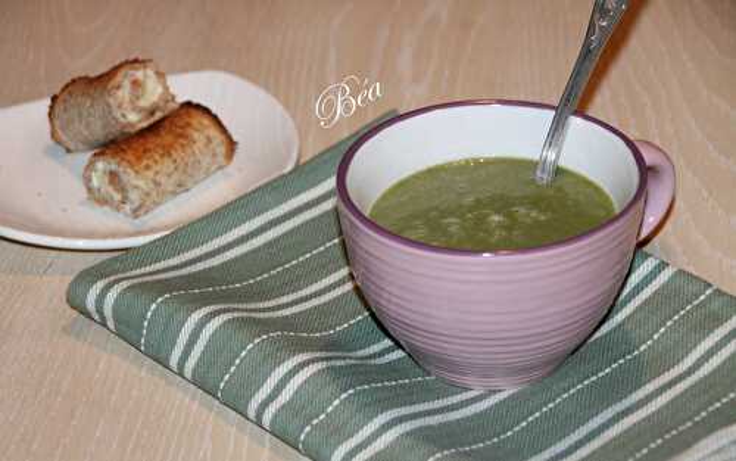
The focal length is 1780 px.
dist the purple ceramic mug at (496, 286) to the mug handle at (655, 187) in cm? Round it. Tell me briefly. About 10 centimeters apart.
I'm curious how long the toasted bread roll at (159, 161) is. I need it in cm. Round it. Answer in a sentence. It's about 8 centimeters long.
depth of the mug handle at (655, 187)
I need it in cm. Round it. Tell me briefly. About 68 centimeters.
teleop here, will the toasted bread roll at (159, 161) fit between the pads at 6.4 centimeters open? yes
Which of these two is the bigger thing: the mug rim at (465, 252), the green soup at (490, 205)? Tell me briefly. The mug rim, I'd say.
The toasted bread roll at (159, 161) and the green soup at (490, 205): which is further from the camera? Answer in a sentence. It would be the toasted bread roll.
